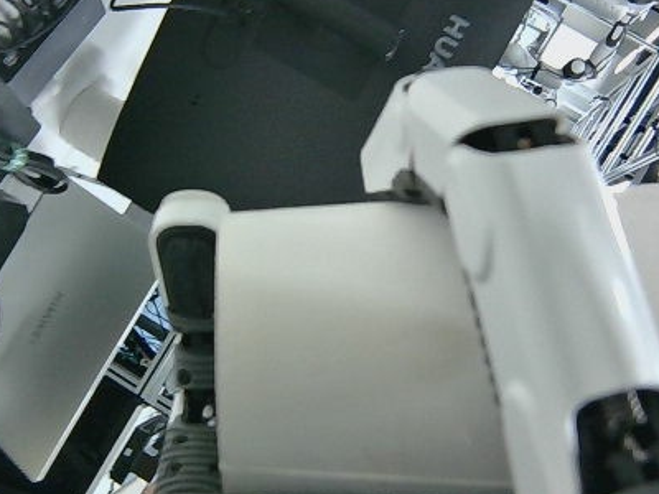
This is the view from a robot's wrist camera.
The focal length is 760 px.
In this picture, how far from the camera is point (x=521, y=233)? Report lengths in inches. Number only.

3.5

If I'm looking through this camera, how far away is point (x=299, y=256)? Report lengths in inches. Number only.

4.6

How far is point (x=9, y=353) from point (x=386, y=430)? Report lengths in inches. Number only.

36.3

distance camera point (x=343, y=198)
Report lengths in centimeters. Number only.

74.9

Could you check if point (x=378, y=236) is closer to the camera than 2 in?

No

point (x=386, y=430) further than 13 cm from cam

No

